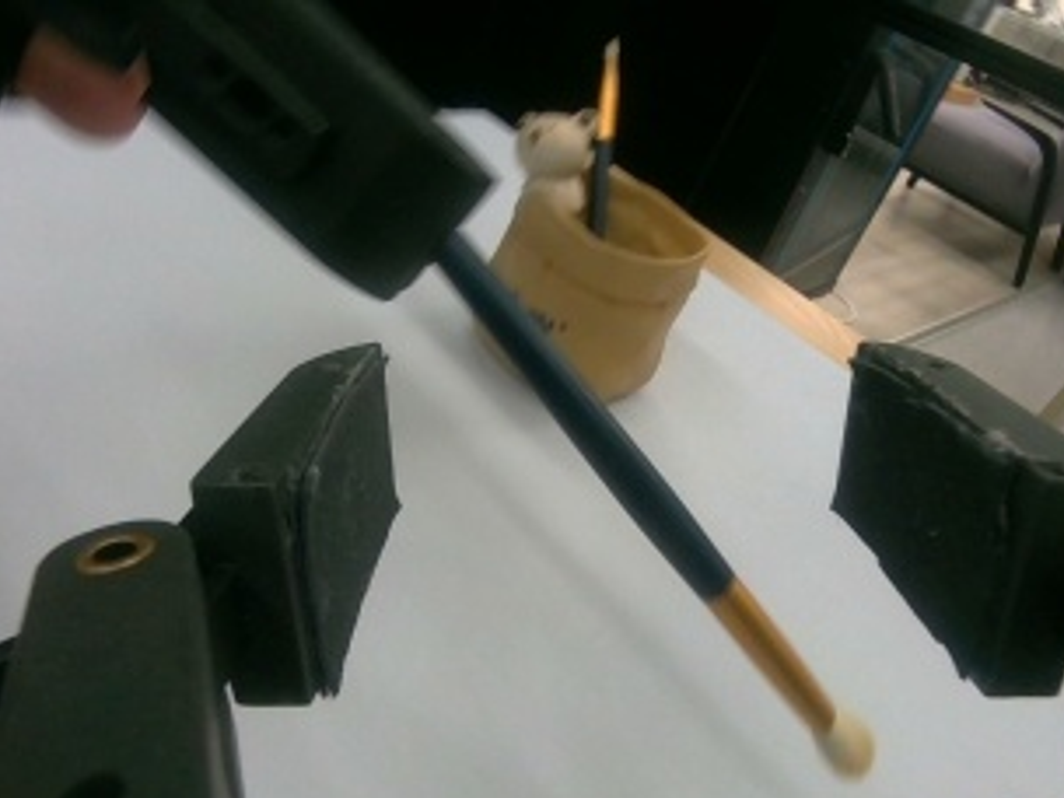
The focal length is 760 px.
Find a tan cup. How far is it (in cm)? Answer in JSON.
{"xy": [607, 288], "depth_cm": 28.0}
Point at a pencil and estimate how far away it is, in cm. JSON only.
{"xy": [607, 134], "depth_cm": 31.0}
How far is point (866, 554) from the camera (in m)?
0.305
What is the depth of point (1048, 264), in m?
3.344
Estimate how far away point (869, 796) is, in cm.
22.0
